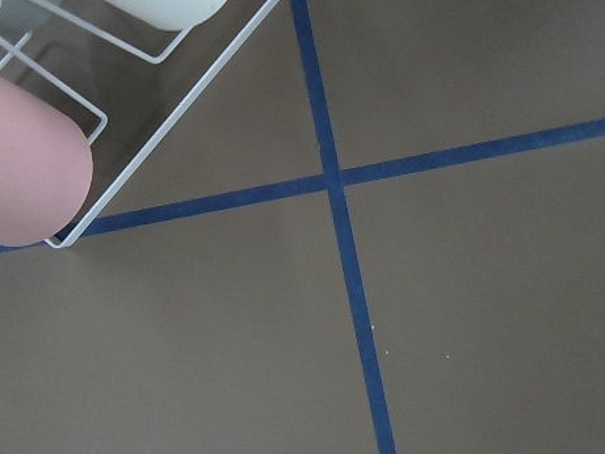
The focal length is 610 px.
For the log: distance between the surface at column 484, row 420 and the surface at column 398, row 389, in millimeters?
about 52 mm
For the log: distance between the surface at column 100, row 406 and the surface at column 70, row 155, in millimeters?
about 166 mm
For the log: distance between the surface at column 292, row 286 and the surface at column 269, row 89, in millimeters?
about 118 mm
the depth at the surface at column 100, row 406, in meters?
about 0.371 m
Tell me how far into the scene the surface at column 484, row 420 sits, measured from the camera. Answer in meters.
about 0.362 m
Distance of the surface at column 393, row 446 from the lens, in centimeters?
about 36.5 cm
